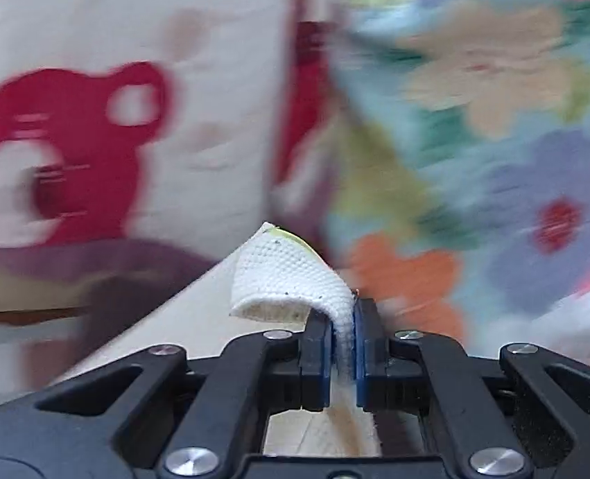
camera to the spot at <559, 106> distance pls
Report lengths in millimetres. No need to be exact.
Maybe 393 mm.
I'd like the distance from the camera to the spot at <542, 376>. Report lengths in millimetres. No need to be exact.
It's about 77 mm away.
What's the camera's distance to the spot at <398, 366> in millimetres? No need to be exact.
Depth: 96 mm.
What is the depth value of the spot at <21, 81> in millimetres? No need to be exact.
Roughly 383 mm.
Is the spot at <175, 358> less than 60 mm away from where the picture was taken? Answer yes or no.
No
